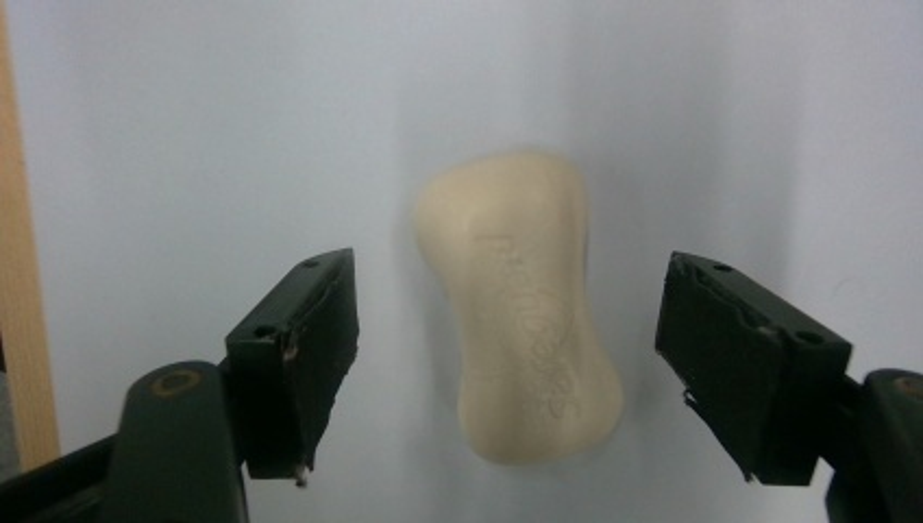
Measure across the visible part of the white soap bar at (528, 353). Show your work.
Physical size ≈ 8.7 cm
Edges: (490, 160), (549, 459)
Apparent size = sqrt((549 - 490)^2 + (459 - 160)^2) = 305 px
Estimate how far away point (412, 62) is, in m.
0.15
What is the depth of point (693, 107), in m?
0.15
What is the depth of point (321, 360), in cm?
8.1
